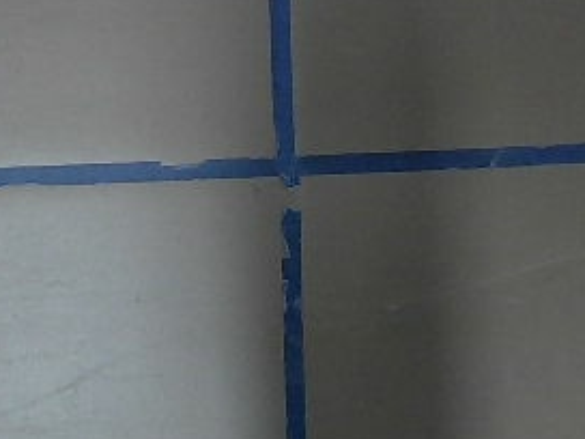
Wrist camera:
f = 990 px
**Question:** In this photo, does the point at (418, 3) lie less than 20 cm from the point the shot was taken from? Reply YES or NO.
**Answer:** NO

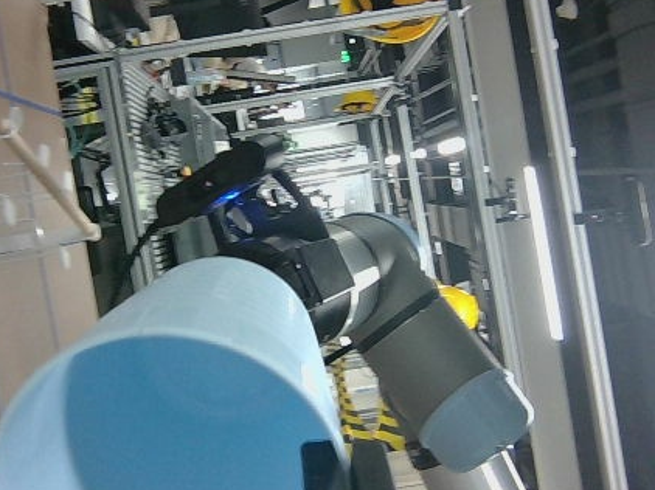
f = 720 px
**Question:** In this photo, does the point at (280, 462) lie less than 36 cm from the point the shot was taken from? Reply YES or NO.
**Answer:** YES

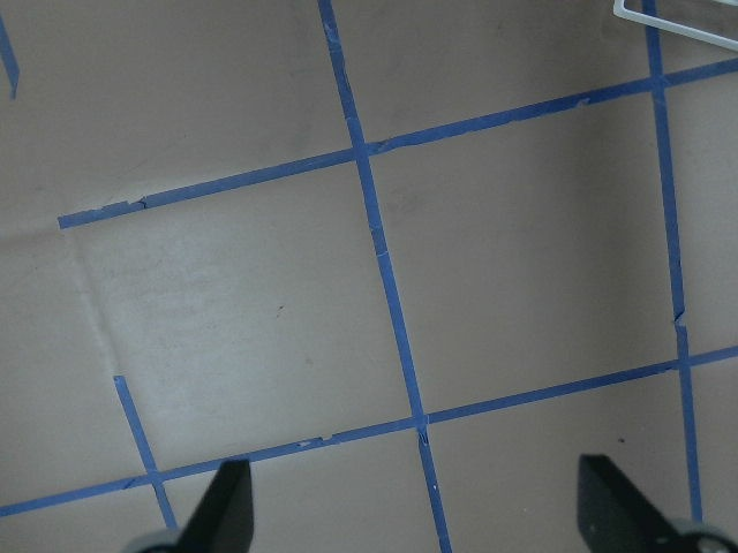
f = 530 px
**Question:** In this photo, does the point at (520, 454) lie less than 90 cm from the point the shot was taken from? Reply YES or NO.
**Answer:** YES

